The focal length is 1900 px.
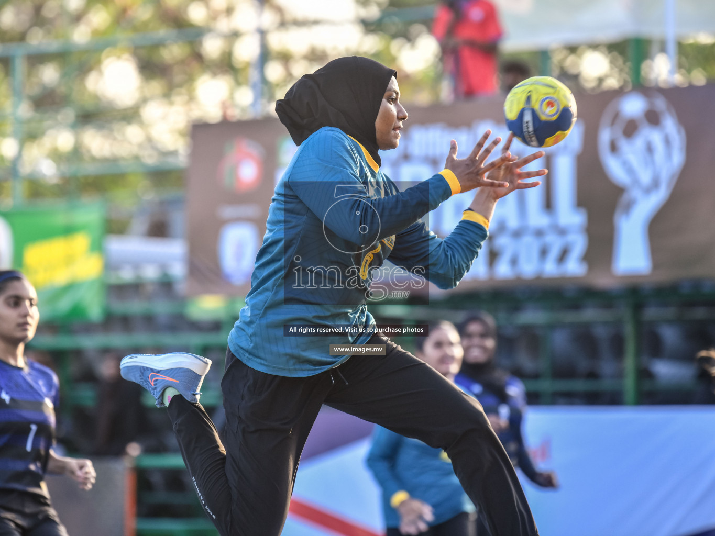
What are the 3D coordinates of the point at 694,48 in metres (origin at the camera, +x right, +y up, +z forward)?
(6.80, 4.44, 38.47)

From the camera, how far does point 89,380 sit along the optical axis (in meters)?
22.9

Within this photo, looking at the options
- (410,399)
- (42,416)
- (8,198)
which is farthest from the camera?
(8,198)

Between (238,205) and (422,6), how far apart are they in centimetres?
2530

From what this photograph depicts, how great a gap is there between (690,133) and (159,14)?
109 feet

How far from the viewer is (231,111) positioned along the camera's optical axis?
21124 mm

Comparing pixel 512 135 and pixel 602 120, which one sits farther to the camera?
pixel 602 120

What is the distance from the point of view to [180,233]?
25498 millimetres

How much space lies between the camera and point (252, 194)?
2001 centimetres

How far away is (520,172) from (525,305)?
43.5 ft

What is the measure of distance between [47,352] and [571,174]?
803 centimetres

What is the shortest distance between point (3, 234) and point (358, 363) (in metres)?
15.8

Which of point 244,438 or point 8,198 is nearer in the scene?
point 244,438

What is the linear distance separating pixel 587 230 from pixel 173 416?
32.2 feet

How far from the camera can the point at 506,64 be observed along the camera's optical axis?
65.5ft

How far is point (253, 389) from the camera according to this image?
709 centimetres

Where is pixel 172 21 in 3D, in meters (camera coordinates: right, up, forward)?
(-4.76, 6.33, 48.90)

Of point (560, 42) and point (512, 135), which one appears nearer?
point (512, 135)

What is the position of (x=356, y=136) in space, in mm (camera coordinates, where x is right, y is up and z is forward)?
(-2, 486, 7059)

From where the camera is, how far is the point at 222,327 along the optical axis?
21.8m

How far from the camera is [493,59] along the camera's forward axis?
1953cm

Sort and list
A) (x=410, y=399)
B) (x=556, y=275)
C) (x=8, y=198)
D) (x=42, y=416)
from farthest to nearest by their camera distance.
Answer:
(x=8, y=198)
(x=556, y=275)
(x=42, y=416)
(x=410, y=399)

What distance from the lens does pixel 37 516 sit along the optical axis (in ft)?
30.7
